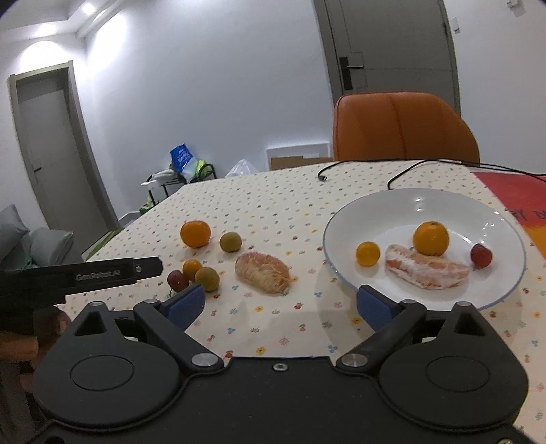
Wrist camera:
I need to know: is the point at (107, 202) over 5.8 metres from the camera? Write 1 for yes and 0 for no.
0
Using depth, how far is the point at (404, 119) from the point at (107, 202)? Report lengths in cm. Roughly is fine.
About 283 centimetres.
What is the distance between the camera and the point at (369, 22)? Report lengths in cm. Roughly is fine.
About 117 centimetres.
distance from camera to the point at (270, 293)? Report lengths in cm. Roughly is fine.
About 24 centimetres.
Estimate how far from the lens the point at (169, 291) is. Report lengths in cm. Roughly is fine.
About 27 centimetres.
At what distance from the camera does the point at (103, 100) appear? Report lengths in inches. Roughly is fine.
About 76 inches.
